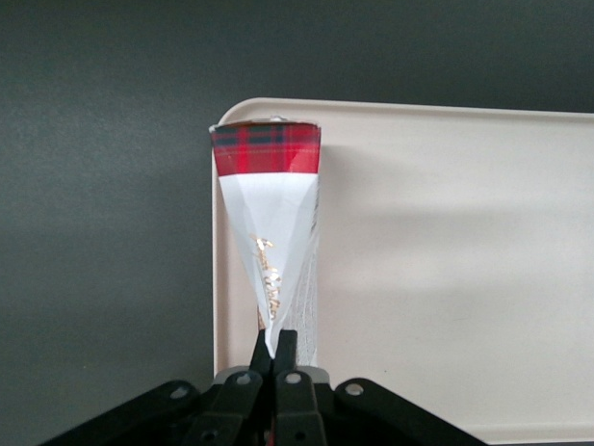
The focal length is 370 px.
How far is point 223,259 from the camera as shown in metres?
0.270

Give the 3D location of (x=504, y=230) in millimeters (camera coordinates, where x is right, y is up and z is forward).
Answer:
(160, -6, 283)

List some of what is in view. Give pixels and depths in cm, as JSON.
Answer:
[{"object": "long flat red cookie box", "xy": [270, 199], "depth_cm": 14.6}]

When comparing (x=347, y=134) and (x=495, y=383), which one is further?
(x=495, y=383)

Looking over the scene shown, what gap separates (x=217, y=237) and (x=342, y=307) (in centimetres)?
10.7

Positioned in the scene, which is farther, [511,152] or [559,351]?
[559,351]

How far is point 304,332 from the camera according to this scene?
246 mm

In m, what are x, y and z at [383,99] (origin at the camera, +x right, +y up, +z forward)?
(0.062, 0.088, 0.266)

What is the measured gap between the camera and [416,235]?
278 millimetres

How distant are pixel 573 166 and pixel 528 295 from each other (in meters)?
0.105

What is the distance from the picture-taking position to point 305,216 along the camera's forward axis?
14.9 centimetres

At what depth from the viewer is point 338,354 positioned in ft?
0.936

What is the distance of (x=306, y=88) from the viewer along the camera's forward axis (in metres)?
0.261

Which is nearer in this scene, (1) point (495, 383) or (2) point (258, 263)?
(2) point (258, 263)

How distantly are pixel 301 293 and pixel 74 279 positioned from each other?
0.623 ft

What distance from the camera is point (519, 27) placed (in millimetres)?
264

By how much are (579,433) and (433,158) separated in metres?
0.265

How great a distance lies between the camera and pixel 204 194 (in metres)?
0.267
